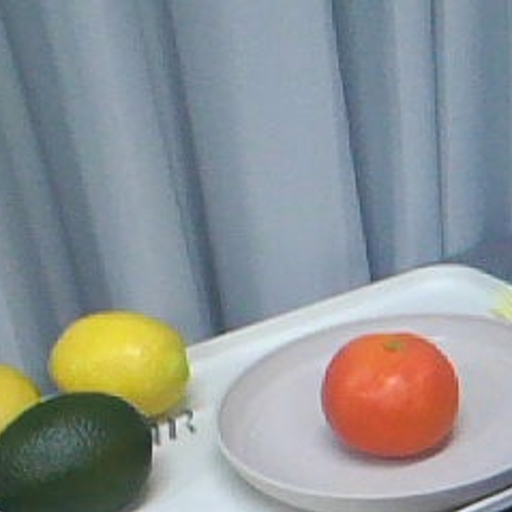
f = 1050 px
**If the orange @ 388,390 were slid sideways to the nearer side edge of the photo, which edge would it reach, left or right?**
right

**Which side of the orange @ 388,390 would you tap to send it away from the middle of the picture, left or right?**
left

